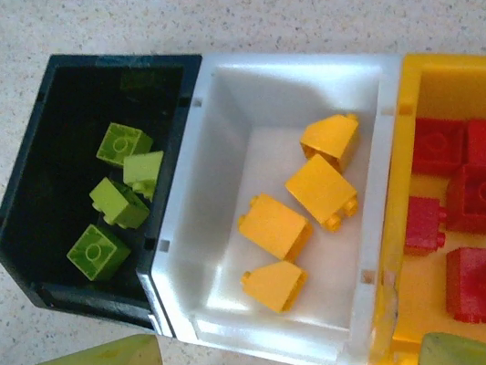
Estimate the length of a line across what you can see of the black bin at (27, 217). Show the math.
True size ≈ 18.2 cm
Edge pixels: (66, 311), (113, 55)
Size in the image = √((113 - 66)² + (311 - 55)²) = 260 px
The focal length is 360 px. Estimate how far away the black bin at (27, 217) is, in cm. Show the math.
Distance from the camera = focal length × true size / size in the image = 360 × 18.2 / 260 = 25.2 cm
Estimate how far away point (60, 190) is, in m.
0.264
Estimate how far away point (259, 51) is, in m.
0.310
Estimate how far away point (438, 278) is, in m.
0.234
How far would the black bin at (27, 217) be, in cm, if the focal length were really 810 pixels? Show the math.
Distance from the camera = focal length × true size / size in the image = 810 × 18.2 / 260 = 56.7 cm
